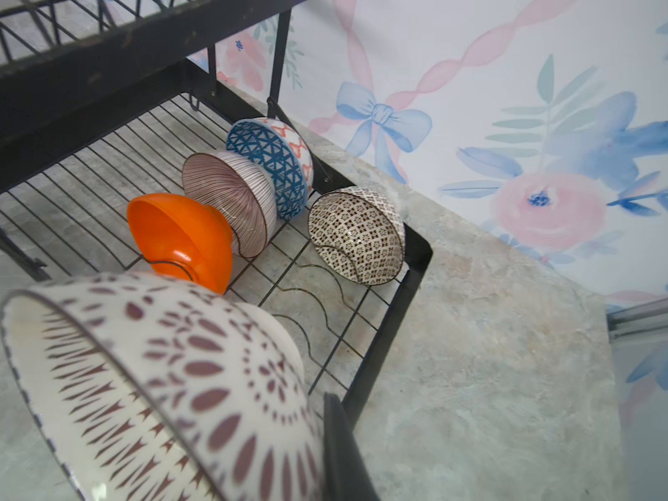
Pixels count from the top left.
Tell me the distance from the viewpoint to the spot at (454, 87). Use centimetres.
Roughly 37 cm
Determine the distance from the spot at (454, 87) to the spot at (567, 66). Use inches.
Roughly 4 in
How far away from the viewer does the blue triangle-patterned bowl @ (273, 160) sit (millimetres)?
Roughly 285 mm
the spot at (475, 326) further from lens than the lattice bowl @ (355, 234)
Yes
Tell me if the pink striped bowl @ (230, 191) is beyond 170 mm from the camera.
Yes
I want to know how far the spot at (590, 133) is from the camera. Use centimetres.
Roughly 36 cm
